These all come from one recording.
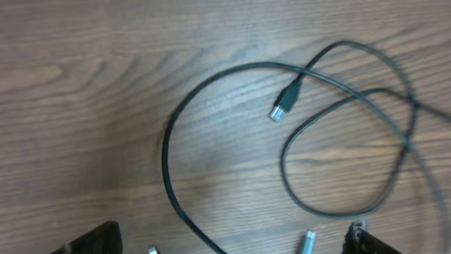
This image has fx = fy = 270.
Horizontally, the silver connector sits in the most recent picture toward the right.
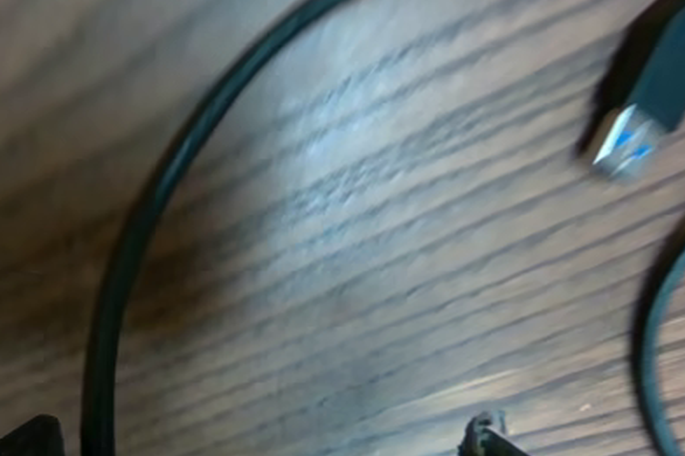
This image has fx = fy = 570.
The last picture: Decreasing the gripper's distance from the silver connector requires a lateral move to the right.
